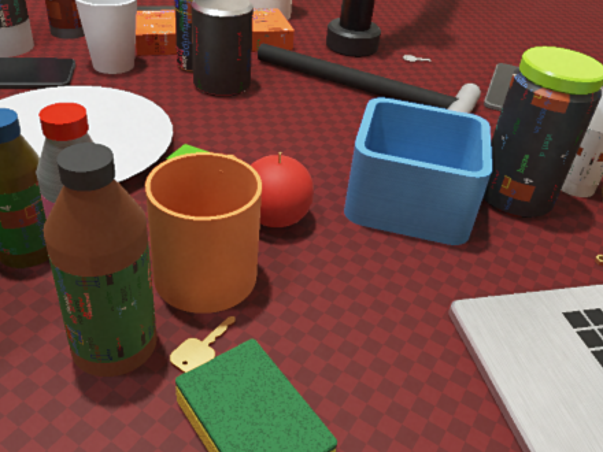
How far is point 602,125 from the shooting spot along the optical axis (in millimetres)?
567

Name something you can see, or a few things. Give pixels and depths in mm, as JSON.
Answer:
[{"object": "can", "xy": [222, 43], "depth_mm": 676}, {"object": "hammer", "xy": [369, 81], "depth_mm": 751}, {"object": "key", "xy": [198, 349], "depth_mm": 419}]

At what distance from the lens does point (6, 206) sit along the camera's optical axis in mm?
429

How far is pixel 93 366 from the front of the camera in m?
0.393

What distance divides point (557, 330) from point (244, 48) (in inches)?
18.36

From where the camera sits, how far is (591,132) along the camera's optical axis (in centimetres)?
57.7

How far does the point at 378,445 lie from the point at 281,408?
6.9 cm

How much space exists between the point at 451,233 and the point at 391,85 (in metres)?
0.284

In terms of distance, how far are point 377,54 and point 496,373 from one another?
1.933 ft

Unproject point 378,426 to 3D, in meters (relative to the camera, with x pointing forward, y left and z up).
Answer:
(0.389, -0.051, -0.131)

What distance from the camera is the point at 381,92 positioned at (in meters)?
0.750

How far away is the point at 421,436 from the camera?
0.387 m

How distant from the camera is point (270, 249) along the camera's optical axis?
51.2 cm

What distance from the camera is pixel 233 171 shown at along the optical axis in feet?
1.502

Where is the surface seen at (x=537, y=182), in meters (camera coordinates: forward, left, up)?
(0.548, -0.224, 0.041)
